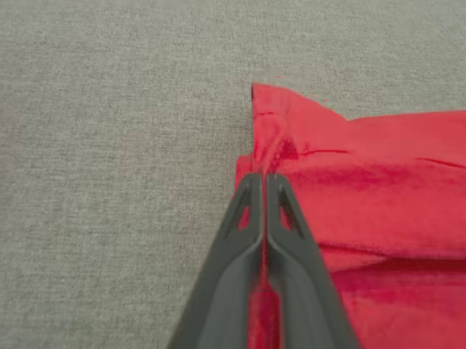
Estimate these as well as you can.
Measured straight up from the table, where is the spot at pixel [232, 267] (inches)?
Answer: 2.3
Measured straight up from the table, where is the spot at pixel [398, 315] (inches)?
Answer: 0.0
